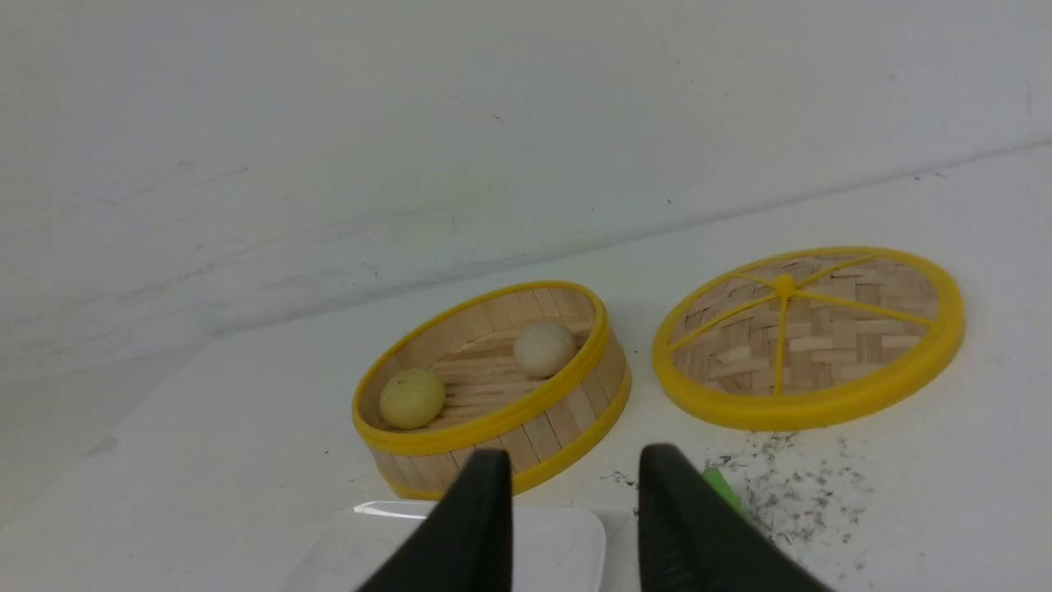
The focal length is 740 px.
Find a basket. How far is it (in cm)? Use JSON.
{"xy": [520, 413], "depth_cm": 51.1}
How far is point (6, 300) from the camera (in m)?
1.250
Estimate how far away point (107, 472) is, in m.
0.852
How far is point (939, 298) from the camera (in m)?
0.508
